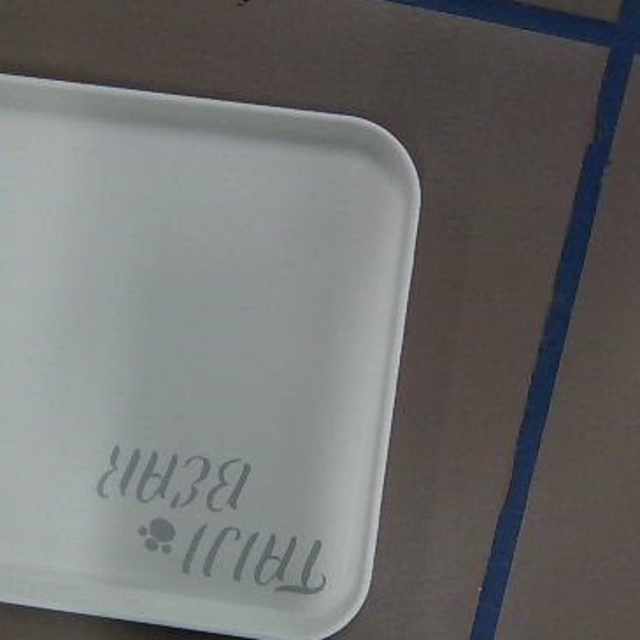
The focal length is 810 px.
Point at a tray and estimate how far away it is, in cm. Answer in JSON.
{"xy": [111, 309], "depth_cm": 34.9}
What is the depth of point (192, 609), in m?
0.354
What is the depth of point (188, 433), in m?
0.351
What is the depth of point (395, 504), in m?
0.350
